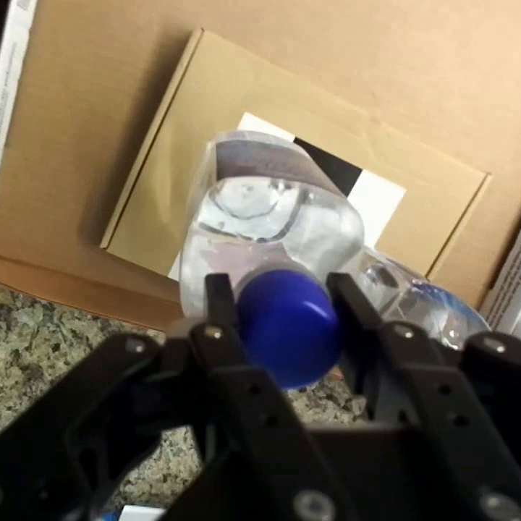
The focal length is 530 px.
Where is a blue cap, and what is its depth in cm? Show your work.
Location: (287, 315)
Opposite edges: (282, 269), (296, 387)
Size in pixels = sqrt((296 - 282)^2 + (387 - 269)^2) = 119 px
Physical size: about 3.4 cm
Distance = focal length * physical size / size in pixels = 530 * 3.4 / 119 = 15.1 cm
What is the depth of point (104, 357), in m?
0.116
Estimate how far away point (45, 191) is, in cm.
38.7
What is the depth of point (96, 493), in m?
0.102
